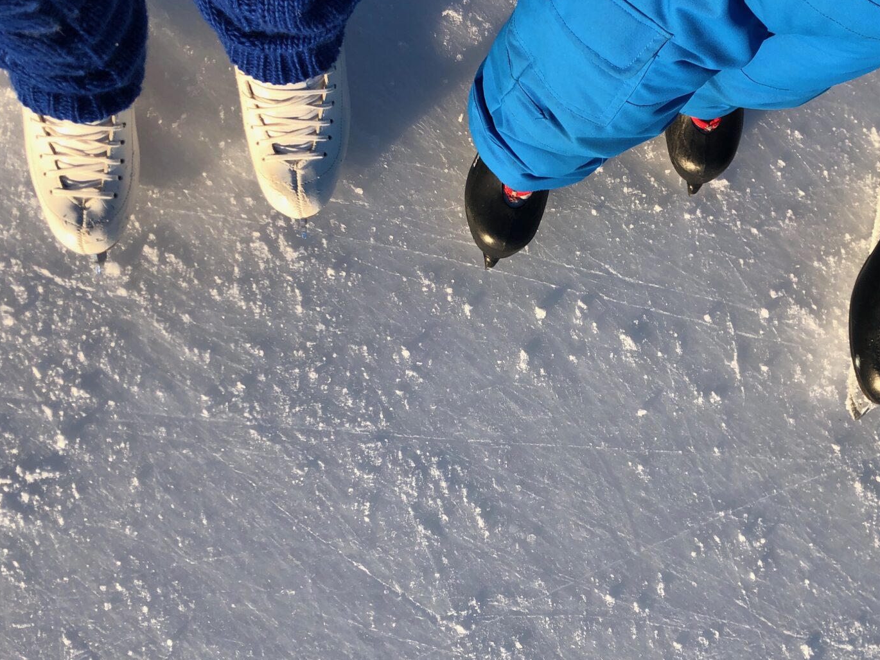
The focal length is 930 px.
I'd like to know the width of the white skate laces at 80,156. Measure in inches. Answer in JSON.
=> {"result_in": 2.8}
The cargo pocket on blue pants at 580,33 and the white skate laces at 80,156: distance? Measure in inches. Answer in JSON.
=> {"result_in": 17.6}
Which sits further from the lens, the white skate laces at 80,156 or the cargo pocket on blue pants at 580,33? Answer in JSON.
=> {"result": "white skate laces"}
